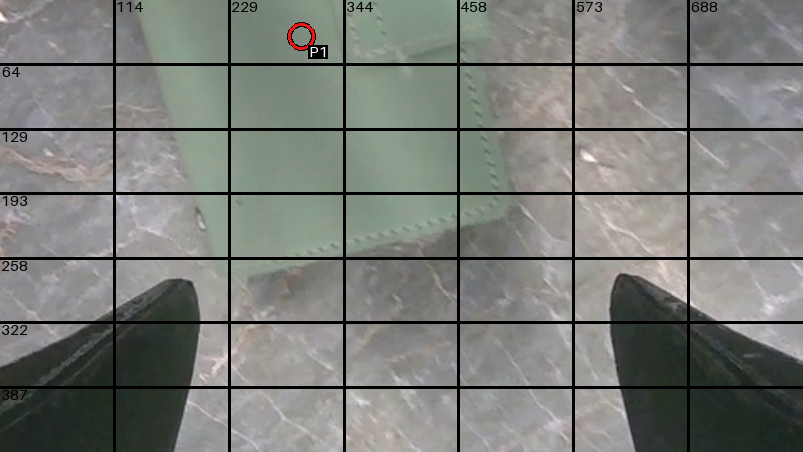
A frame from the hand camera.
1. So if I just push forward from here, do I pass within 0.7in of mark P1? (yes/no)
No.
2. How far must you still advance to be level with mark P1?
Along the tool axis, mark P1 sits beyond the tool tip by 2.3in.
